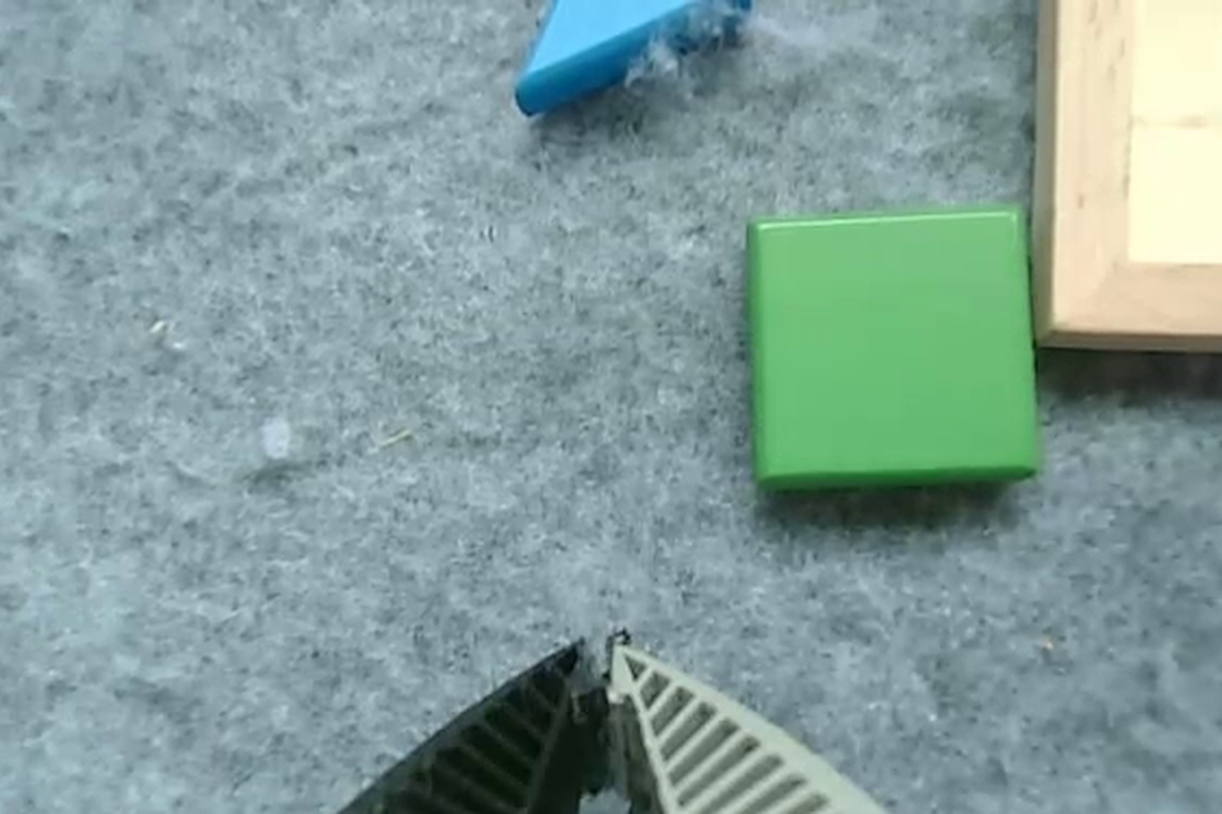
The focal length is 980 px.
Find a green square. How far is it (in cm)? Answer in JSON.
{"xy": [895, 346], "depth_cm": 12.4}
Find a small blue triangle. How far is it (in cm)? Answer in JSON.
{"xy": [604, 40], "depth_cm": 13.0}
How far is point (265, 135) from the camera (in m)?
0.14
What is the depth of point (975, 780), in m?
0.13
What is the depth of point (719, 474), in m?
0.14
